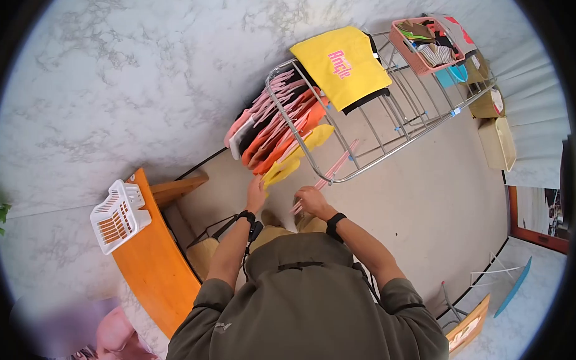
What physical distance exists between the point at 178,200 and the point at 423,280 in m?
2.487

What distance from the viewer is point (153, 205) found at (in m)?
0.697

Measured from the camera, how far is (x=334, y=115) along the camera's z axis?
132.6cm

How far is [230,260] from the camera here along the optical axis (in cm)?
39.9

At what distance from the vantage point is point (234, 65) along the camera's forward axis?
1.924 ft

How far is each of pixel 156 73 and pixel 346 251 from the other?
2.434 feet

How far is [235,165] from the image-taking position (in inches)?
58.90

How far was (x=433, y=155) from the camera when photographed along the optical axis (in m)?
1.256

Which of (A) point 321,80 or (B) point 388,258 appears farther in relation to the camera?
(A) point 321,80

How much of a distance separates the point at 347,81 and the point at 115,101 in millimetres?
742

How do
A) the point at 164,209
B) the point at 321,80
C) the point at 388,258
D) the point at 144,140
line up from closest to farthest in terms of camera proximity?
the point at 388,258, the point at 321,80, the point at 144,140, the point at 164,209

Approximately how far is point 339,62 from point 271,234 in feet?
2.065

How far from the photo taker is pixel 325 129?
0.852 m

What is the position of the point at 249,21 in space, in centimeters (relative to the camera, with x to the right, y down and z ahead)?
(-10.7, -46.1, 40.7)

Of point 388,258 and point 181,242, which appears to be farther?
point 181,242

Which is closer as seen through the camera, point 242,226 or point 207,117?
point 242,226

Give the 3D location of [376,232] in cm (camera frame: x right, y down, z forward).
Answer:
(75.8, 44.2, 148.4)

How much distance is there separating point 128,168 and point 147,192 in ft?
0.688

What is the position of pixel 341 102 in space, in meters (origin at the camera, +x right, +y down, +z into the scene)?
(0.177, -0.255, 0.583)

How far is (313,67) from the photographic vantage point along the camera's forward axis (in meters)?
0.564

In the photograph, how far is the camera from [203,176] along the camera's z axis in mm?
1369

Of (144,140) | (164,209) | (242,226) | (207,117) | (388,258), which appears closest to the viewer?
(388,258)

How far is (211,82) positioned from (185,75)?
0.129 metres
